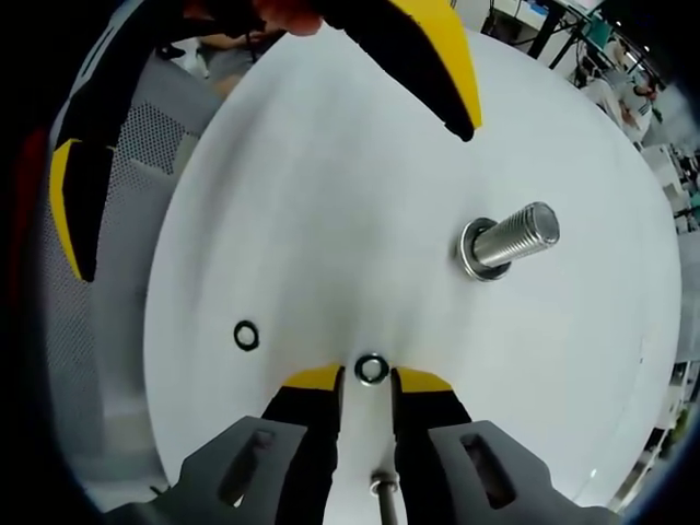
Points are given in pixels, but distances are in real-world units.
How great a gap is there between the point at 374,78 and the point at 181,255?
0.729 feet

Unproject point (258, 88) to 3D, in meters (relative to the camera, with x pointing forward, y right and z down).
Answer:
(0.163, -0.099, -0.178)

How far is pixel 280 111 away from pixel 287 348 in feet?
0.60

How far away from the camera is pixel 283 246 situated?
0.14m

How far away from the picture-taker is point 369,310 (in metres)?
0.13

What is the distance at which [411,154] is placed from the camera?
0.14 meters

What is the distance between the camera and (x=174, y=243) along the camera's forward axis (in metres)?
0.14

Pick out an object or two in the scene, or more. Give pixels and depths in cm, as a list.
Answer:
- large washer (470,257): 11.9 cm

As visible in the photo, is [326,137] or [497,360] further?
[326,137]

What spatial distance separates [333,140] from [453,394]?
0.17 m

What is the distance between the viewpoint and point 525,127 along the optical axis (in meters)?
0.15

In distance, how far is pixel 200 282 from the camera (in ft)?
0.44

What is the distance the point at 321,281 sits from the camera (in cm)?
13.3

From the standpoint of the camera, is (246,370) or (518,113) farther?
(518,113)

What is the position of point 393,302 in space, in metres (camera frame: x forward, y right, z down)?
(0.130, 0.020, 0.020)

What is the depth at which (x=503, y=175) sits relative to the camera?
0.468 ft

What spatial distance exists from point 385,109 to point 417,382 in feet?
0.60
